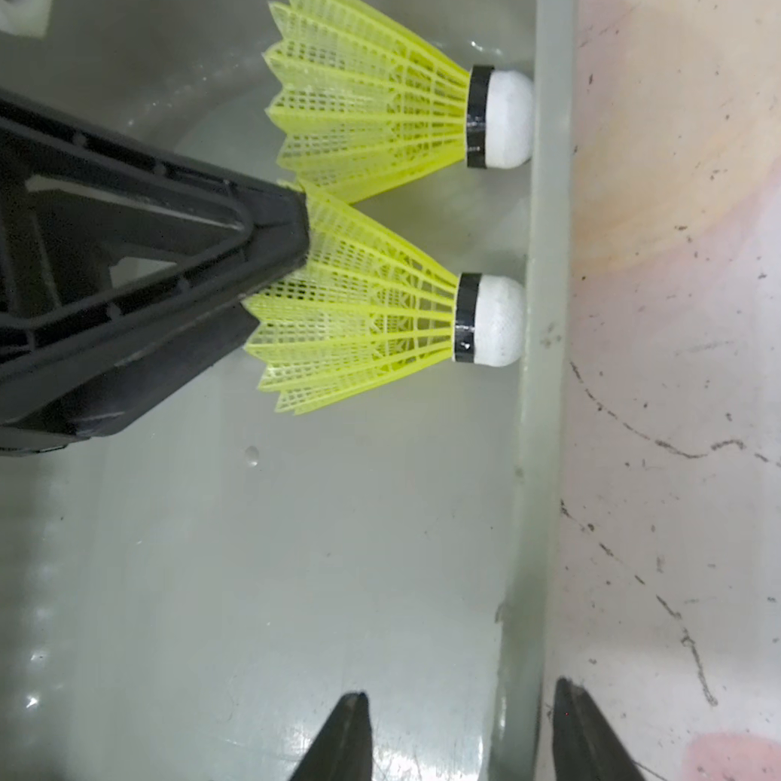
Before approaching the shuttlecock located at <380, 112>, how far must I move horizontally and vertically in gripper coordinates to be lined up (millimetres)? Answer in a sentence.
The gripper should go 24 millimetres to the left and 100 millimetres up.
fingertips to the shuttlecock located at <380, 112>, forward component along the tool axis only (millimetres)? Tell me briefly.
111 millimetres along the approach axis.
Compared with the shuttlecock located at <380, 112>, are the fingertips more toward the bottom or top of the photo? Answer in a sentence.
The fingertips are nearer the bottom of the photo than the shuttlecock located at <380, 112>.
